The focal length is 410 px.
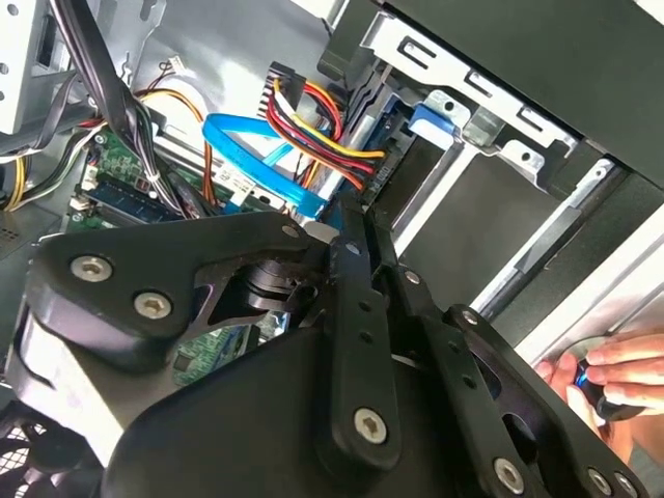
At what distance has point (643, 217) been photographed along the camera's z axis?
147mm

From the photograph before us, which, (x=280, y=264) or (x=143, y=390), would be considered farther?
(x=280, y=264)

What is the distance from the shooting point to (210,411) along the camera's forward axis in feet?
0.200

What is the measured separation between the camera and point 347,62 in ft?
0.426

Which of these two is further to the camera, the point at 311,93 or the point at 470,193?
the point at 470,193

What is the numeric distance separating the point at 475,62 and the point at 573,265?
85 millimetres

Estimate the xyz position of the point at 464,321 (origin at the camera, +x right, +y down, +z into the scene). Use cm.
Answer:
(3.8, 2.1, 11.6)

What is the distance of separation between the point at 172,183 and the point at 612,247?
0.228m

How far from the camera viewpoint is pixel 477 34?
4.83 inches

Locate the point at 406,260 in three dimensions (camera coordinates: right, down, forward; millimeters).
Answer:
(60, 11, 323)

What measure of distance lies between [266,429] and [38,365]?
0.041 m

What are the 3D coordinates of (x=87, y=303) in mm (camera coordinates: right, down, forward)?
(-37, 9, 63)

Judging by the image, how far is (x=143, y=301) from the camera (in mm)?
69

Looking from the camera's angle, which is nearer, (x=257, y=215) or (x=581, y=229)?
(x=257, y=215)

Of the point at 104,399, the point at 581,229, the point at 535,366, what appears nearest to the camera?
the point at 104,399

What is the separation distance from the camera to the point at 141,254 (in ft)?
0.254

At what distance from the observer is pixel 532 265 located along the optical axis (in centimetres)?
16.2

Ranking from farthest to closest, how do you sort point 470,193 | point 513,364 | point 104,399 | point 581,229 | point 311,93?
1. point 470,193
2. point 311,93
3. point 581,229
4. point 513,364
5. point 104,399

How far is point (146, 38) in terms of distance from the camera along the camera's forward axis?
225 millimetres

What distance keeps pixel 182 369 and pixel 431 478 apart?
381 millimetres

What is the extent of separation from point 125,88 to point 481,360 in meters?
0.194

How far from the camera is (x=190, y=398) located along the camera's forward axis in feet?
0.201
